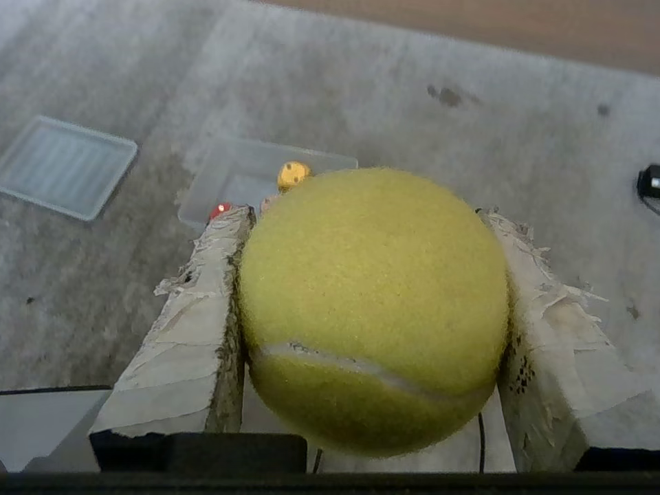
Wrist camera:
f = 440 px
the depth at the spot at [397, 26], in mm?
approx. 962 millimeters
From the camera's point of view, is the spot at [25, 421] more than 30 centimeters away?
yep
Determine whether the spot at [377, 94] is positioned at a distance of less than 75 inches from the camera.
yep
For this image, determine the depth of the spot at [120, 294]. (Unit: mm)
approx. 763 millimeters
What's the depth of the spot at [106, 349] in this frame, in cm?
approx. 72.6 centimeters
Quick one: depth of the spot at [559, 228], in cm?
approx. 73.5 centimeters
